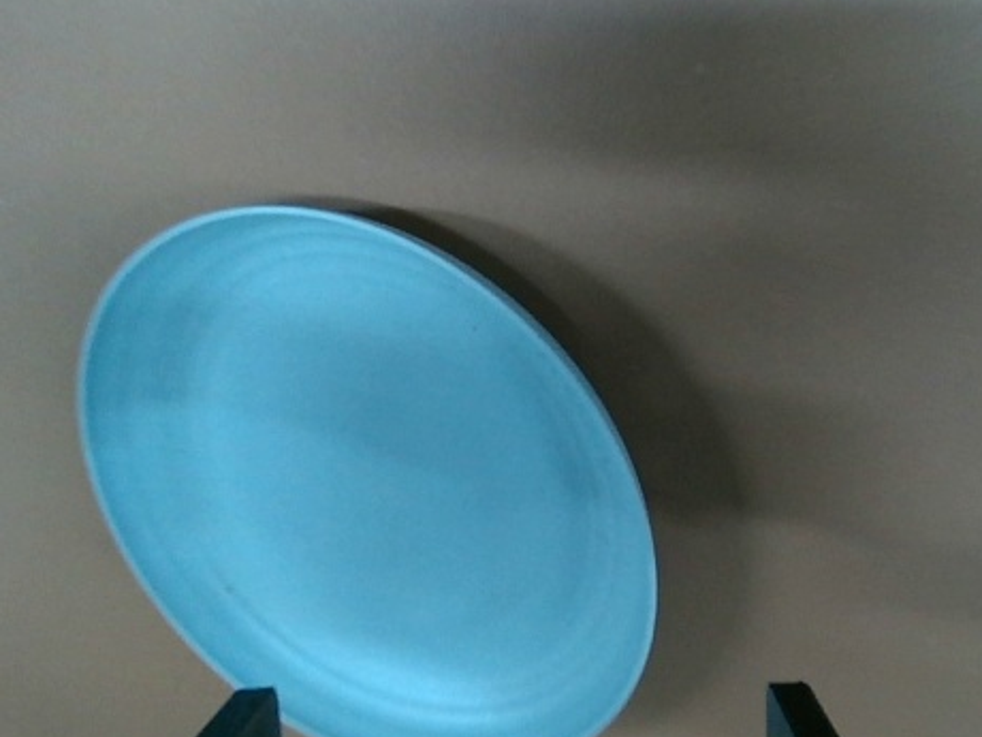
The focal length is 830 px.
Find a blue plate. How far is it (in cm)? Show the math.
Location: (366, 485)
Edges: (135, 255), (605, 725)
Size in pixels = √((605 - 135)² + (725 - 255)²) = 665 px
Real size ≈ 20.1 cm
Depth = focal length × real size / size in pixels = 830 × 20.1 / 665 = 25.1 cm
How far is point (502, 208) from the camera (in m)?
0.224
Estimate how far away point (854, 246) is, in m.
0.199
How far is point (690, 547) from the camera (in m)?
0.250
